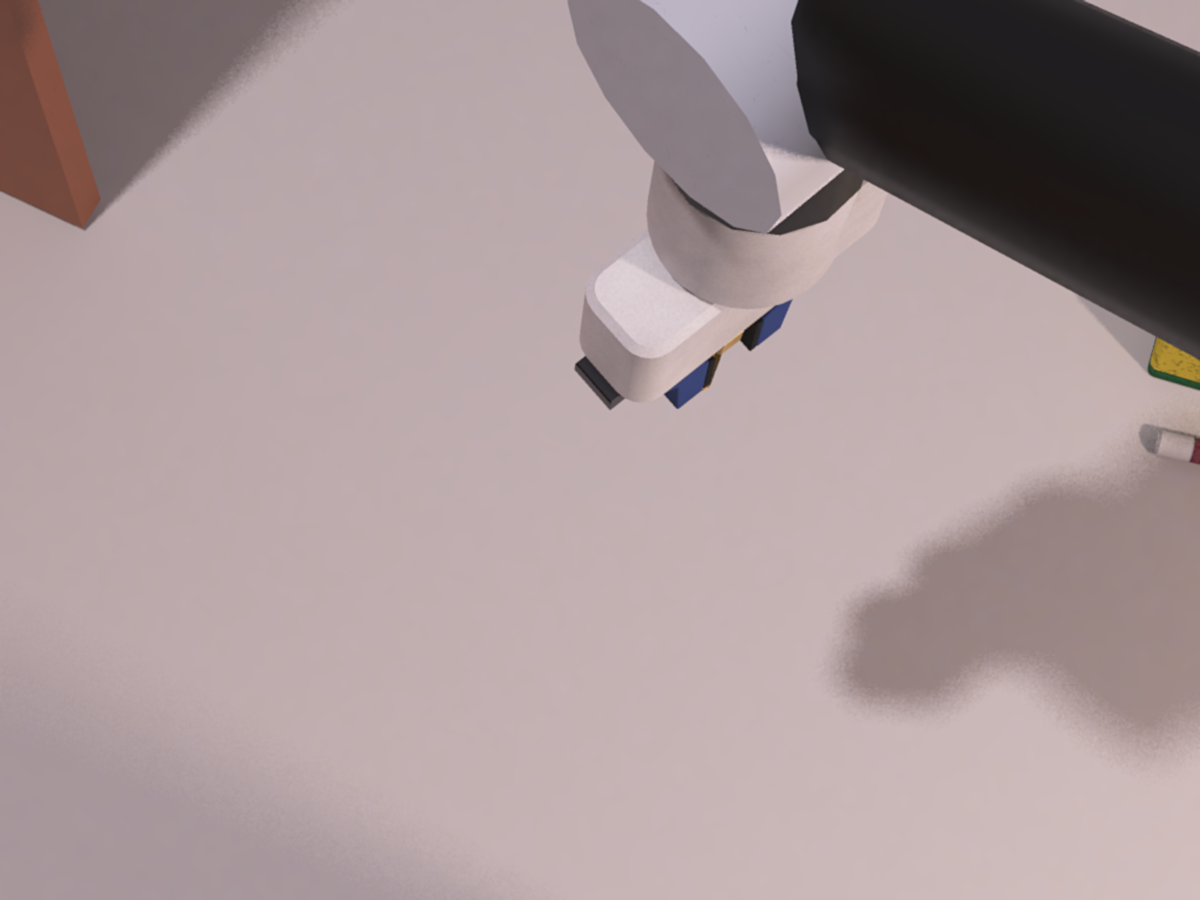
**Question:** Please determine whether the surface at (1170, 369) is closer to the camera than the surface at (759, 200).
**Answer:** nope

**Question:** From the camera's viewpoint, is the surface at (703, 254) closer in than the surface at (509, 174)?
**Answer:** yep

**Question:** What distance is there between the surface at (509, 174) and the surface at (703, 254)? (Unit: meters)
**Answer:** 0.48 m

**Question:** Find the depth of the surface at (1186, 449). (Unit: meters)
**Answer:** 1.21 m

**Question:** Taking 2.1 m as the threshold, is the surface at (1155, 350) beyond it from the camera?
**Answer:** nope

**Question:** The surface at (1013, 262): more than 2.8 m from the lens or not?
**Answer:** nope

